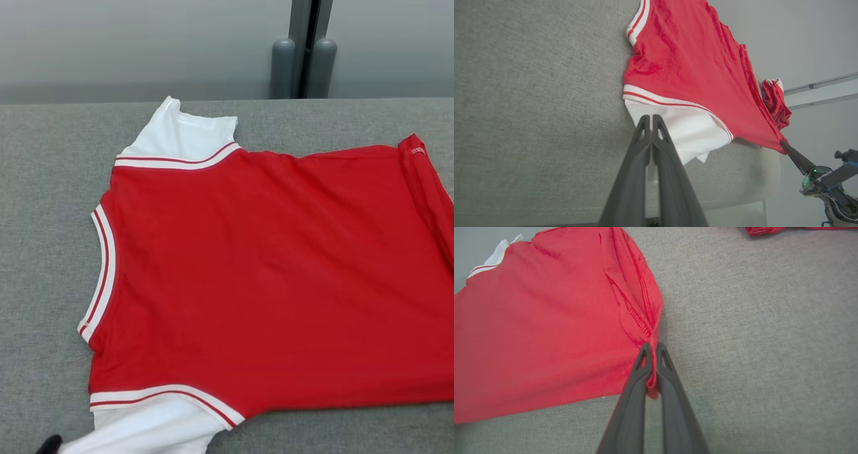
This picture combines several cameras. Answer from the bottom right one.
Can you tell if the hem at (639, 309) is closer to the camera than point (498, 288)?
yep

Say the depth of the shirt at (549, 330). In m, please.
about 0.186 metres

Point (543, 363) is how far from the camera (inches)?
about 6.8 inches

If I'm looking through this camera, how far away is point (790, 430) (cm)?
about 10.7 centimetres

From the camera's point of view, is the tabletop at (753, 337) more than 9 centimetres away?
yep

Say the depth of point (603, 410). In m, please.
about 0.147 metres

